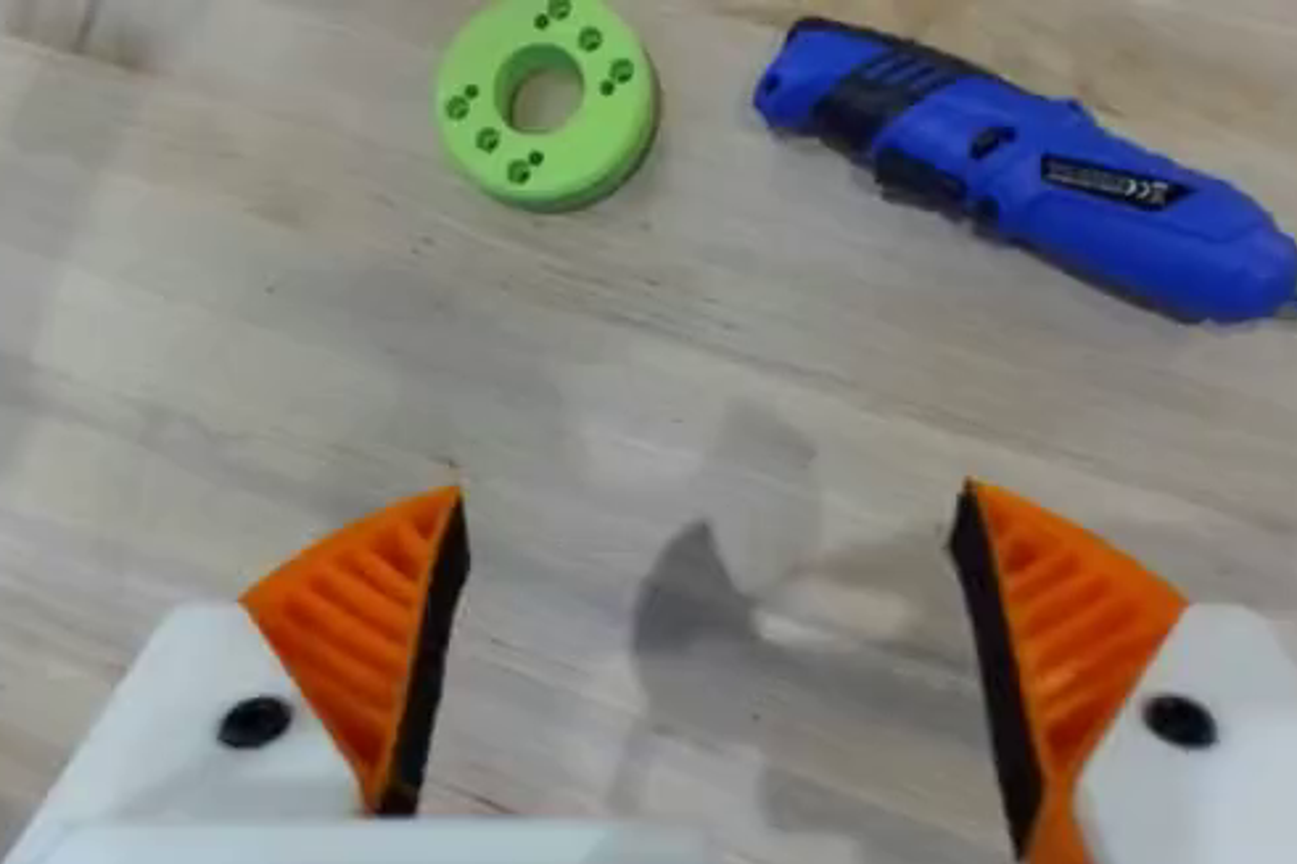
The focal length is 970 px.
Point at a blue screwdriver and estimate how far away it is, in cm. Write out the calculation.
Pixel: (983, 149)
Edges: (1032, 250), (1091, 117)
Apparent size = √((1091 − 1032)² + (250 − 117)²) = 145 px
Physical size ≈ 5.0 cm
Depth = focal length × physical size / apparent size = 970 × 5.0 / 145 = 33.4 cm
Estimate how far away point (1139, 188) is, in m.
0.335
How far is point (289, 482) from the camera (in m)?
0.413
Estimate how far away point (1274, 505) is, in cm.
36.1
